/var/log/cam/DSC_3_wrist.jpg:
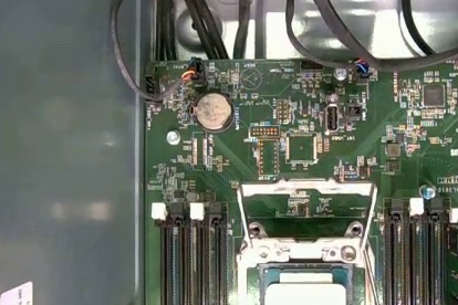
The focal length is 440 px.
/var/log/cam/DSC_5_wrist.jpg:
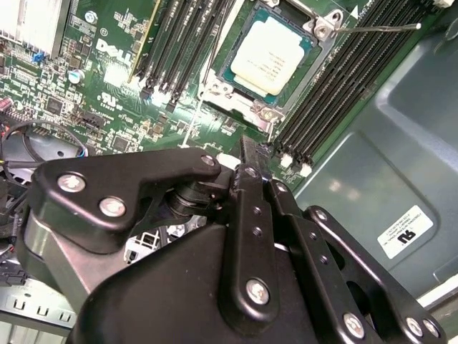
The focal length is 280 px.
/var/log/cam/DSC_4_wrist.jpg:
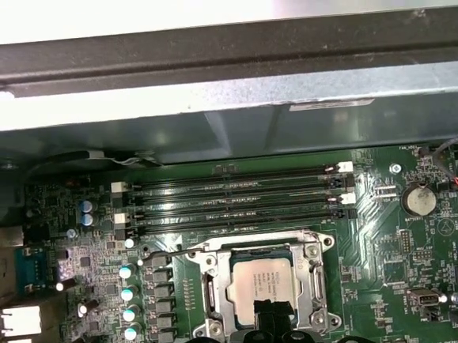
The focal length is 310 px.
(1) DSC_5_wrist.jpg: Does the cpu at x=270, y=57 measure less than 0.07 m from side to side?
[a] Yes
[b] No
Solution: [a]
